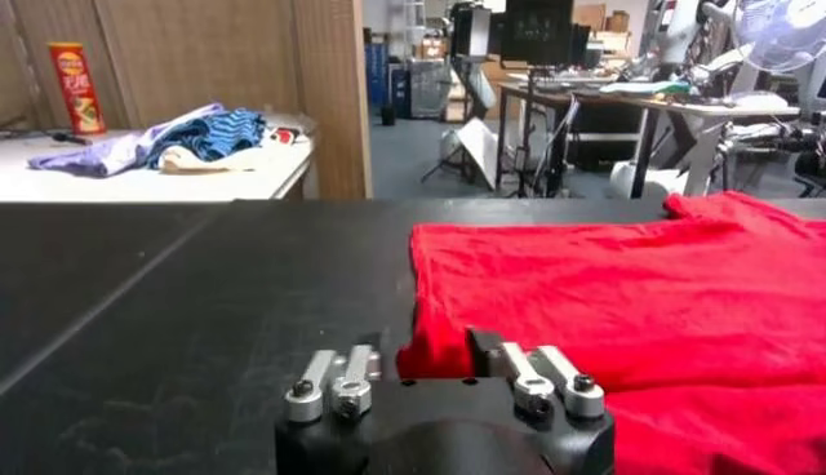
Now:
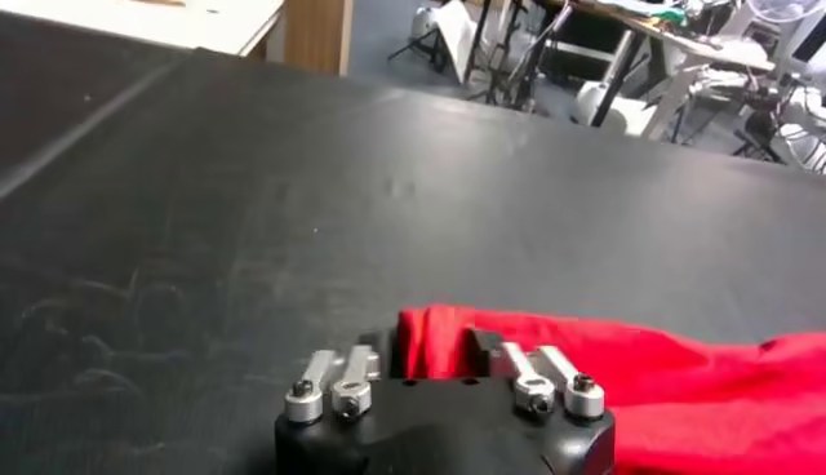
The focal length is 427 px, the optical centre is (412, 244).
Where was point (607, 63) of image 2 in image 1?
[634, 143]
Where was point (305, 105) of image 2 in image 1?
[321, 228]
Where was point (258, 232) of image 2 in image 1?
[270, 341]
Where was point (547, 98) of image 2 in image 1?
[581, 185]
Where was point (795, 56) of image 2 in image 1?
[820, 95]
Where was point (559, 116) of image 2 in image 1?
[594, 197]
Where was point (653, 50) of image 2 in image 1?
[675, 122]
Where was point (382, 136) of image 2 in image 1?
[390, 242]
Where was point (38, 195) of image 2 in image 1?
[91, 336]
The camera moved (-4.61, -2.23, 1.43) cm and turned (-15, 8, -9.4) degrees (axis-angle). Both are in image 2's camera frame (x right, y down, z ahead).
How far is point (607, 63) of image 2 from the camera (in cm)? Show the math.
In image 1: (634, 143)
Lens distortion: small
Corrected for the turn = (634, 143) rotated by (15, -8, 9.4) degrees = (601, 61)
Shift in x = 601 - 607 = -6 px, too small to triangulate
Estimated depth: about 344.4 cm
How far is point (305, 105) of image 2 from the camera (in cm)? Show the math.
In image 1: (321, 228)
Lens distortion: small
Corrected for the turn = (321, 228) rotated by (15, -8, 9.4) degrees = (264, 88)
Shift in x = 264 - 305 = -41 px
Pixels from centre = 264 - 412 = -148 px
Depth = (focal length * move right - pixels from centre * move ahead) / shift = (427 * (-4.61) - (-148) * 1.43) / (-41) = (-1968.47 - (-211.64)) / (-41) = -1756.83 / (-41) = 42.8 cm
